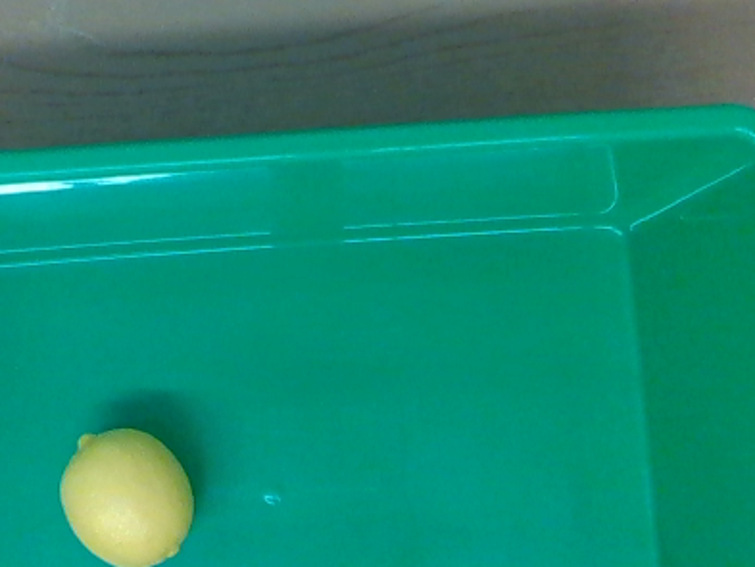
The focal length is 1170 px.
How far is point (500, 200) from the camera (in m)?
0.503
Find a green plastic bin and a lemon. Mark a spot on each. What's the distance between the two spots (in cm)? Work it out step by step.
Green plastic bin: at (479, 381), depth ≈ 53.9 cm
Lemon: at (129, 502), depth ≈ 48.7 cm
Offset across the image ≈ 16.0 cm
Depth offset = 53.9 − 48.7 = 5.2 cm
Total distance = √(offset across the image² + depth offset²) = √(16.0² + 5.2²) = 16.8 cm
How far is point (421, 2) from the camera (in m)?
0.557
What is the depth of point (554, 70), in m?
0.553
